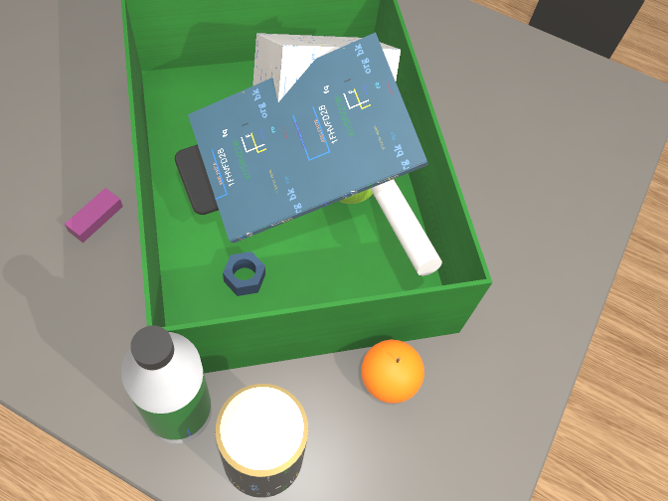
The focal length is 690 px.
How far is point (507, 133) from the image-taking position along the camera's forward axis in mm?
850

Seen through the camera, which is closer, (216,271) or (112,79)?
(216,271)

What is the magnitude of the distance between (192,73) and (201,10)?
0.296 ft

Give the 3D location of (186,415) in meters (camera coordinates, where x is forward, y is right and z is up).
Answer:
(0.574, -0.123, -0.137)

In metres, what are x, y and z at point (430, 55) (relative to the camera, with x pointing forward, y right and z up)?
(0.902, 0.126, 0.254)

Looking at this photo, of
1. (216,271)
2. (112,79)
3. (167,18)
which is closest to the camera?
(216,271)

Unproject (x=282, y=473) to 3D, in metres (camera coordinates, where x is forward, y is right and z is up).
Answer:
(0.544, -0.040, -0.176)

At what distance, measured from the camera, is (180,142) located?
0.800m

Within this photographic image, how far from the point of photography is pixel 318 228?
0.761 meters

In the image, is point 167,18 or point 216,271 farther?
point 167,18

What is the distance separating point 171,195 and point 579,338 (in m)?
0.464

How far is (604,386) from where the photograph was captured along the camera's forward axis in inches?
60.72

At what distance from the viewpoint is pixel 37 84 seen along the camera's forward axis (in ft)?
2.710

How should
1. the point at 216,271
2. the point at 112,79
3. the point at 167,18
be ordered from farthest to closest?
1. the point at 112,79
2. the point at 167,18
3. the point at 216,271

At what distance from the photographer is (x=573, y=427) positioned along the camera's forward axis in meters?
1.491

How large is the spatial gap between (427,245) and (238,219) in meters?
0.179

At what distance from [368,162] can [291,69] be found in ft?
0.382

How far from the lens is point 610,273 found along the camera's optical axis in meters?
0.768

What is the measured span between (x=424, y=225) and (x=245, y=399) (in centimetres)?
31.3

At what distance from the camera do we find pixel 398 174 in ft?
2.065

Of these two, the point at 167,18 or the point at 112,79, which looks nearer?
the point at 167,18

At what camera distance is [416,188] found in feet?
2.576

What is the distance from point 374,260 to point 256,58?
0.800 ft
